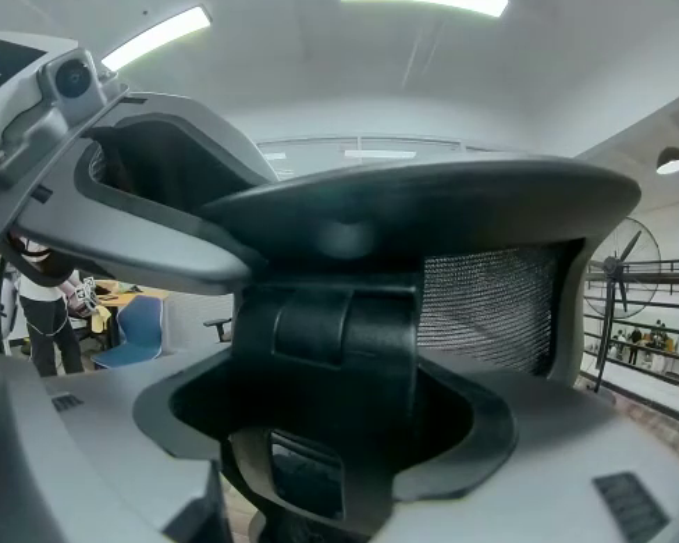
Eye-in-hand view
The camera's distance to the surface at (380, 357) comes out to 0.09 m.
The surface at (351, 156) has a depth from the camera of 1.84 m.
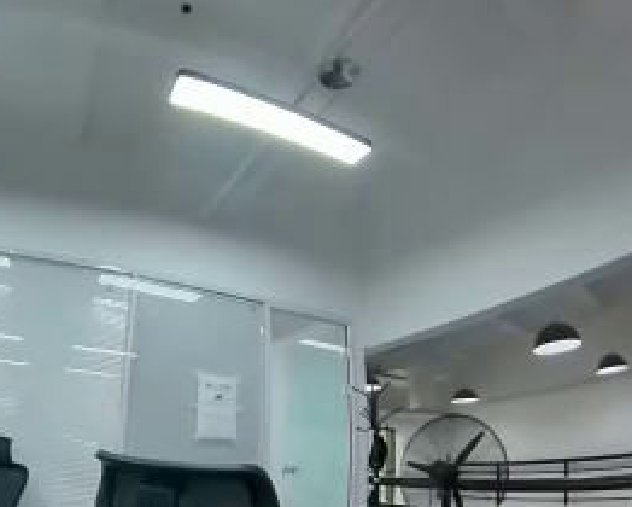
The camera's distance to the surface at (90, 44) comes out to 2.10 m.
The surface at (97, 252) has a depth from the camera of 2.25 m.
